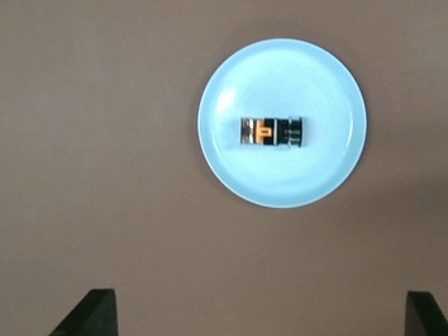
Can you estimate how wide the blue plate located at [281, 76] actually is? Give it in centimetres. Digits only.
18.8
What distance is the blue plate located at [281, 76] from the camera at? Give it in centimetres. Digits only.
55.1
